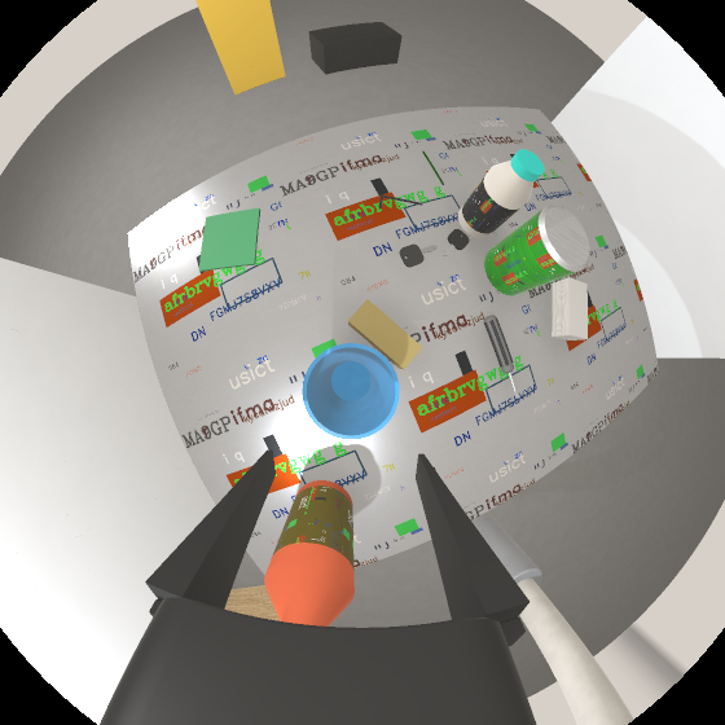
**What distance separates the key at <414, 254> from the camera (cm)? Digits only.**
29.7

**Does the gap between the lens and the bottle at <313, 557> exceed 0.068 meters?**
Yes

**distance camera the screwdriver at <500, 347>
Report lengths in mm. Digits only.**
290

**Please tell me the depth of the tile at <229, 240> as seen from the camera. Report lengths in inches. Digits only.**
11.3

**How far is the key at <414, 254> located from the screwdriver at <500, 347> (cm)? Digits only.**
14.3

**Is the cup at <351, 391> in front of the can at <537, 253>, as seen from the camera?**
No

